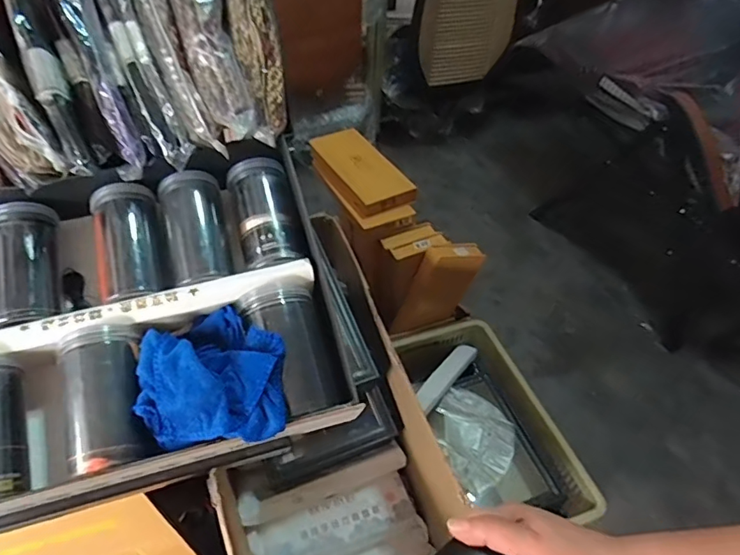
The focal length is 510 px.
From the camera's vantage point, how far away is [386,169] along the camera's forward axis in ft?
4.235

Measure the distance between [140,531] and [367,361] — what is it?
1.419 ft

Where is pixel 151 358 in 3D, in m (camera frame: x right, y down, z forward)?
(-0.182, 0.067, 0.410)

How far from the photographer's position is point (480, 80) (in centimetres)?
210.3

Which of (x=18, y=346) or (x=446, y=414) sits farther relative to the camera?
(x=446, y=414)

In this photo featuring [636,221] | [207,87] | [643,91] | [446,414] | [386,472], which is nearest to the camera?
[207,87]

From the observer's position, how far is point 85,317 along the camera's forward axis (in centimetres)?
43.3

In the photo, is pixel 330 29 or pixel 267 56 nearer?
pixel 267 56

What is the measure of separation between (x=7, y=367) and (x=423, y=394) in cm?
94.3

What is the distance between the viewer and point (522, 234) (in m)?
1.995

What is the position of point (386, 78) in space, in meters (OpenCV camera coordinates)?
(0.062, -0.818, 2.104)

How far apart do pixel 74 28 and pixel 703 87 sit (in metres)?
1.619

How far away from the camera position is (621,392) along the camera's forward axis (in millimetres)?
1532

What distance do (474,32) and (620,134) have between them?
71.9cm

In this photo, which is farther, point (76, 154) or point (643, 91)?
point (643, 91)

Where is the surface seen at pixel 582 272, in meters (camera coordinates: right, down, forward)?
(0.737, -0.017, 1.850)

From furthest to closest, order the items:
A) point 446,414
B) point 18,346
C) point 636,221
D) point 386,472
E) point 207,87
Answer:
point 636,221
point 446,414
point 386,472
point 207,87
point 18,346

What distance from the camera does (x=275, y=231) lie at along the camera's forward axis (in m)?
0.497

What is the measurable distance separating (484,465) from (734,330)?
1.047m

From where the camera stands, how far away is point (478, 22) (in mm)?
1942

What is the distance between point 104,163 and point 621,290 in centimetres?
174.5

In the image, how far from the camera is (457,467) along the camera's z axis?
1135 mm

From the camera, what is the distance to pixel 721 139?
1.386m
